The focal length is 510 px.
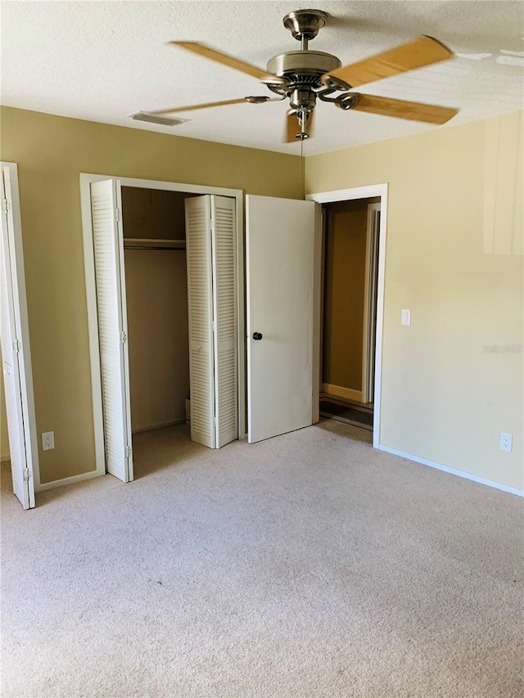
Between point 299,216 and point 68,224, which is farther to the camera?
point 299,216

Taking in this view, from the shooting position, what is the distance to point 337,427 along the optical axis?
4.68 m

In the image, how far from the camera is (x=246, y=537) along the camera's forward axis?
283 centimetres

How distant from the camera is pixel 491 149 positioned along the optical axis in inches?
127

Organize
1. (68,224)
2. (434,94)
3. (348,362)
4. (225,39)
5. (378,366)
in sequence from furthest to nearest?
(348,362), (378,366), (68,224), (434,94), (225,39)

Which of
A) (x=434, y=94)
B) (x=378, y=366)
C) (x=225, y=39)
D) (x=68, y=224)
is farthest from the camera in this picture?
(x=378, y=366)

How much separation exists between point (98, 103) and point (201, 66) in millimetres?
893

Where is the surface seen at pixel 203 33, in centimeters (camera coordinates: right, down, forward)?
(-23, -122, 198)

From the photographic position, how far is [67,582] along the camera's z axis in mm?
2449

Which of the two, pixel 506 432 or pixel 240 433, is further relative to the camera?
pixel 240 433

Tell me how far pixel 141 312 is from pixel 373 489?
2431 mm

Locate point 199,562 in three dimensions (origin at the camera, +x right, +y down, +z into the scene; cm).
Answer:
(-32, 109, 260)

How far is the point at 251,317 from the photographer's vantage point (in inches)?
160

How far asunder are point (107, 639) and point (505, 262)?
2996 millimetres

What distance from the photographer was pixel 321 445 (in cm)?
421

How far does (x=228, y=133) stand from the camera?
3.64m

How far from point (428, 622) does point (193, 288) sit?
9.25ft

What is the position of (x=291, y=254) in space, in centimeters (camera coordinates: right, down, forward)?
(25, -78, 423)

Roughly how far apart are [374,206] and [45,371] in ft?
11.5

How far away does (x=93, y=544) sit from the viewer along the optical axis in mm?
2764

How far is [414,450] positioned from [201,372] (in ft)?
5.83

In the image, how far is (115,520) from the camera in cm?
301

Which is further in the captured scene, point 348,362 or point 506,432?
point 348,362
